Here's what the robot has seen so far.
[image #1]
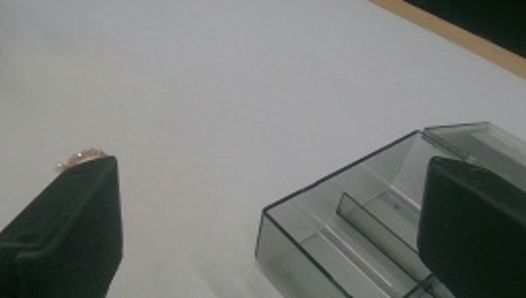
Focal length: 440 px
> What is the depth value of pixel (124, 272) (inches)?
around 8.2 in
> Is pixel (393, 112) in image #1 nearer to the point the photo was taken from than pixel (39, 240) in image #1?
nope
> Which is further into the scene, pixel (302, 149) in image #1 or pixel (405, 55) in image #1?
pixel (405, 55) in image #1
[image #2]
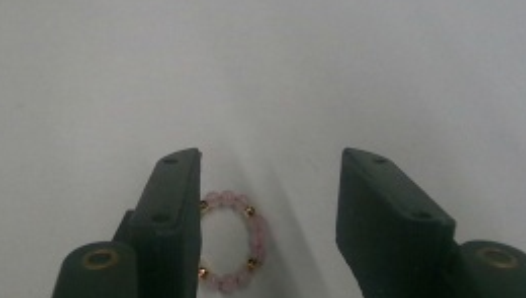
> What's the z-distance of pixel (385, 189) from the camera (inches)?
around 3.2 in
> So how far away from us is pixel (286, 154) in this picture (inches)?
around 5.3 in
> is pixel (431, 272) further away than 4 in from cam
nope
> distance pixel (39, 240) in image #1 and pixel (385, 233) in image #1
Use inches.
around 8.4 in
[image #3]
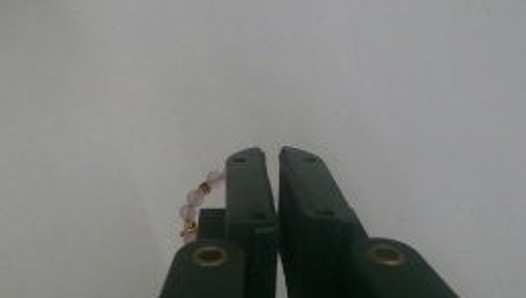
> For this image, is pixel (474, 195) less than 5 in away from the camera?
nope
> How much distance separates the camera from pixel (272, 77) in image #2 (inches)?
around 5.6 in
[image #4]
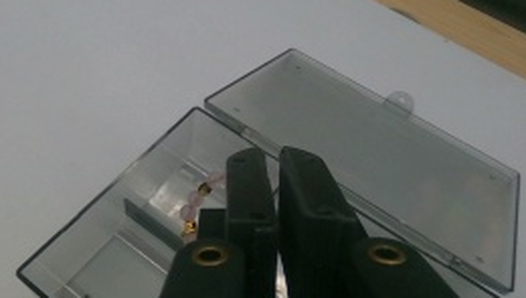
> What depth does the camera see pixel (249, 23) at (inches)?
around 14.1 in
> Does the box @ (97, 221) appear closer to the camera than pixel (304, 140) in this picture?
yep
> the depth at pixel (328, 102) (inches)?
around 12.6 in
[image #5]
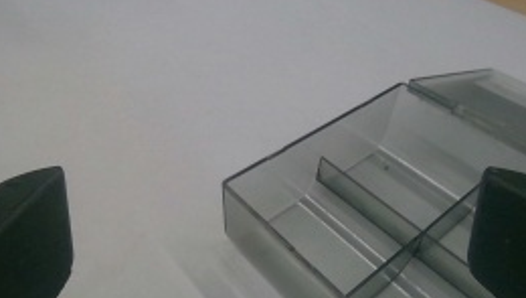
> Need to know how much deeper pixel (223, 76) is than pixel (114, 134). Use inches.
around 2.1 in
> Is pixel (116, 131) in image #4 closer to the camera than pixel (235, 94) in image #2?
nope
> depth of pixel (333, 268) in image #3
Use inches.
around 3.0 in
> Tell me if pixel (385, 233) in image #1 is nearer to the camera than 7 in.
nope
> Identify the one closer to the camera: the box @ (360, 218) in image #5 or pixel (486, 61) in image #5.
the box @ (360, 218) in image #5
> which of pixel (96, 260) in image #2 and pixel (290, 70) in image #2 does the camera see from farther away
pixel (290, 70) in image #2
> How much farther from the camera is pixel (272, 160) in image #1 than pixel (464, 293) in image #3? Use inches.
4.6 in
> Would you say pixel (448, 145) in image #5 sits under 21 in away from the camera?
yep
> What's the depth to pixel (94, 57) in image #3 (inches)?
around 7.4 in
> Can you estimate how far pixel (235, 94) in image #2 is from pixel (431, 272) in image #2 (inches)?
around 3.3 in
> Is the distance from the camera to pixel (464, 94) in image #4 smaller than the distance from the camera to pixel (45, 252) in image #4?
nope
